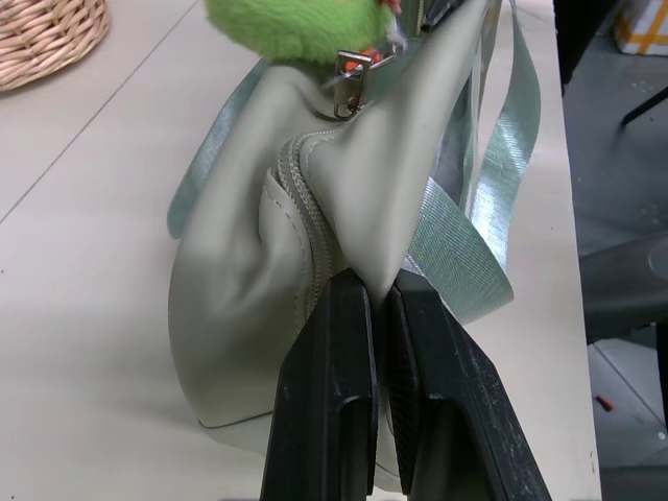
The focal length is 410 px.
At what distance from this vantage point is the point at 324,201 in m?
0.094

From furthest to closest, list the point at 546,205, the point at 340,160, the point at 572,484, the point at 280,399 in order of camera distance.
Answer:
the point at 546,205
the point at 572,484
the point at 340,160
the point at 280,399

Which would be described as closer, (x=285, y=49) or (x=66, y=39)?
(x=285, y=49)

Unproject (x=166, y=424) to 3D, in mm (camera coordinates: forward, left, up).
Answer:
(203, 84, -87)

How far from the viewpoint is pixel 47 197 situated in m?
0.288

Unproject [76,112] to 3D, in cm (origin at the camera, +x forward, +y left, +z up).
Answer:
(34.0, 21.5, 11.6)

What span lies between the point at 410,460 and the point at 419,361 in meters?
0.018

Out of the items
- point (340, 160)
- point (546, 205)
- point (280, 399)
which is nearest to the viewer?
point (280, 399)

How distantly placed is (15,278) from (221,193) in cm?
22.6

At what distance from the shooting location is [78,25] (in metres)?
0.366

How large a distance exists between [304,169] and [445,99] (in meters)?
0.039

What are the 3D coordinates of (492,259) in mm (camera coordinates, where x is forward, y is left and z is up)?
(122, -47, -3)

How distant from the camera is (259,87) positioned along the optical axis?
0.419ft

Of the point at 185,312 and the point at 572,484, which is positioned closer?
the point at 185,312

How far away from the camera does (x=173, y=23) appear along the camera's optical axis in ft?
1.376

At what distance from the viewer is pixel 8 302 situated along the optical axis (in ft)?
0.797

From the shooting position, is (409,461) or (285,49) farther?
(285,49)

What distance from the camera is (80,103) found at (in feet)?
1.135

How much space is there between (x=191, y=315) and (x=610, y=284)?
0.483 meters

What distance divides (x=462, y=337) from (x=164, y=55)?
417 millimetres

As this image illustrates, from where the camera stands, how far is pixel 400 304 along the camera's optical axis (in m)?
0.074

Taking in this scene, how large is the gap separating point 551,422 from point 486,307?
0.115 m

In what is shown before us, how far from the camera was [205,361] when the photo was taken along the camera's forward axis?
106 millimetres
